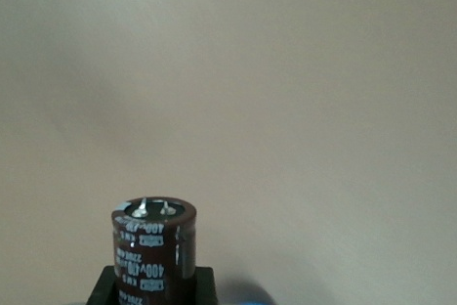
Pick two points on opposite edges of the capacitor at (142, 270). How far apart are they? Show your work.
Real size ≈ 2.8 cm
Opposite edges: (114, 270), (194, 270)
Size in the image = 194 − 114 = 80 px
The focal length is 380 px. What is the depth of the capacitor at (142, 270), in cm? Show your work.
Depth = focal length × real size ÷ size in the image = 380 × 2.8 ÷ 80 = 13.3 cm
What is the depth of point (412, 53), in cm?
30.1
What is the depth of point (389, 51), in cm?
30.2
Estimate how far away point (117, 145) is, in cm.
32.1
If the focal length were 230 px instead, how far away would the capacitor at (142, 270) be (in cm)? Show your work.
Depth = focal length × real size ÷ size in the image = 230 × 2.8 ÷ 80 = 8.1 cm
